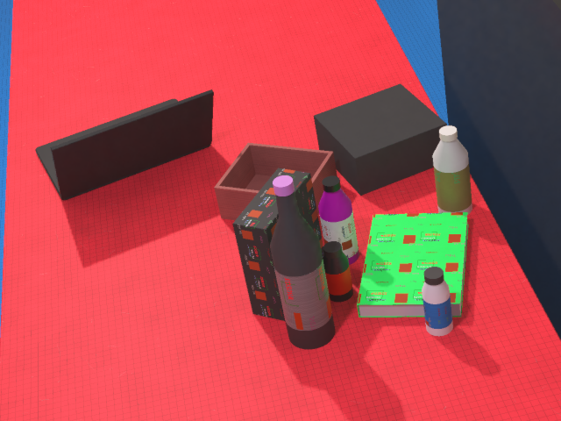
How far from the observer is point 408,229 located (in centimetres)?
210.1

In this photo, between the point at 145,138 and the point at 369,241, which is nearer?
the point at 369,241

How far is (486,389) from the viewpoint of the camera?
5.916 ft

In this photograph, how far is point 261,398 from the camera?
186.4cm

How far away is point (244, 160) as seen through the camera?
2309 millimetres

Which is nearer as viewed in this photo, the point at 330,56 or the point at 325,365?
the point at 325,365

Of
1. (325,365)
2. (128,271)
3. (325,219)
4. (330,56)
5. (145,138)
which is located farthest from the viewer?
(330,56)

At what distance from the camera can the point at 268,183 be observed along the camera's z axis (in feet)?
6.530

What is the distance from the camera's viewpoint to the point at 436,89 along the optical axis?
420.0cm

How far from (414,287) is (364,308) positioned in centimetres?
8.9

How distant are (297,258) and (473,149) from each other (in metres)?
1.778

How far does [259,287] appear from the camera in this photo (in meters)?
1.978

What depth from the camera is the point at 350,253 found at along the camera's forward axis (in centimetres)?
207.9

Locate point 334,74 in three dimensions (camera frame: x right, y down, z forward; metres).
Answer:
(0.116, -0.292, 2.627)

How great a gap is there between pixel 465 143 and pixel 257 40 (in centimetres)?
100.8

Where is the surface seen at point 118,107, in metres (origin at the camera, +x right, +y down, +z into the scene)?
(-0.353, -0.225, 2.662)

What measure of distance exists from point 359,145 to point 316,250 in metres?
0.442
